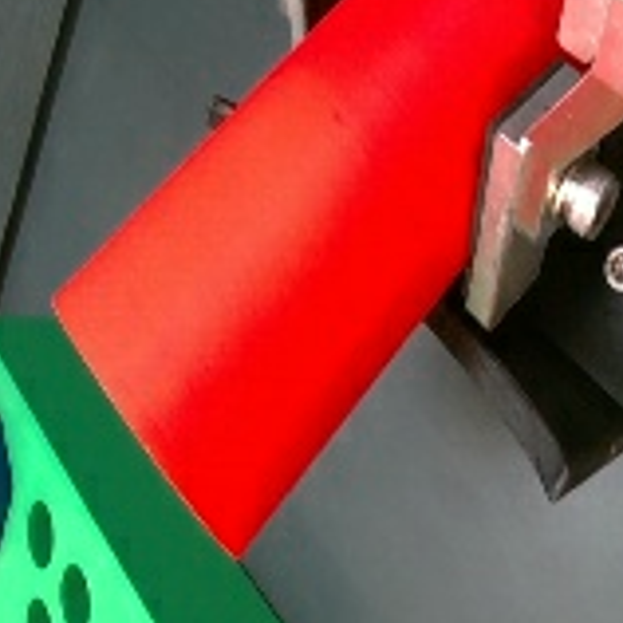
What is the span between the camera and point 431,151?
0.358 feet

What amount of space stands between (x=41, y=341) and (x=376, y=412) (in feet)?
0.625

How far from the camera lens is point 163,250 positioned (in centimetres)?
10.9

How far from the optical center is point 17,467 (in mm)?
290

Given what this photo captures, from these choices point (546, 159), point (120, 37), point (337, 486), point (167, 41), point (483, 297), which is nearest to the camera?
point (546, 159)

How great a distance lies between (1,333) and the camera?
31.8 cm

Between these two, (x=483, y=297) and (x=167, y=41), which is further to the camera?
(x=167, y=41)

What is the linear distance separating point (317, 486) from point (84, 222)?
0.613 feet

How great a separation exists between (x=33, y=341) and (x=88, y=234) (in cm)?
5.2

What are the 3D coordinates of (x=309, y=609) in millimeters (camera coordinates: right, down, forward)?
(0, 89, 245)

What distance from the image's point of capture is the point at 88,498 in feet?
0.854

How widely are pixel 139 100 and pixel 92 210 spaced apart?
0.184 ft

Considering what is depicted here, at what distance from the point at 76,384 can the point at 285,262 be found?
0.781ft

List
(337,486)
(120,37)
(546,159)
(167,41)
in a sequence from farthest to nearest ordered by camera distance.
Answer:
1. (120,37)
2. (167,41)
3. (337,486)
4. (546,159)

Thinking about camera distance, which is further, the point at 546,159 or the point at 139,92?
the point at 139,92

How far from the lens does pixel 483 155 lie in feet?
0.366

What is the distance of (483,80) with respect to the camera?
11.3 centimetres

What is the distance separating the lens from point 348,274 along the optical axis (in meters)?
0.106

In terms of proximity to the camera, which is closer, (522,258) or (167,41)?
(522,258)

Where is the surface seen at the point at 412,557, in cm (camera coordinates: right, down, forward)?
(3.6, 6.6, 21.6)

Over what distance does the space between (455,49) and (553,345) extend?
0.089 m

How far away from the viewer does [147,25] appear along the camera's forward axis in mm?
318

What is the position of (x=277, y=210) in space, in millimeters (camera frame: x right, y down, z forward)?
(-5, -13, 107)
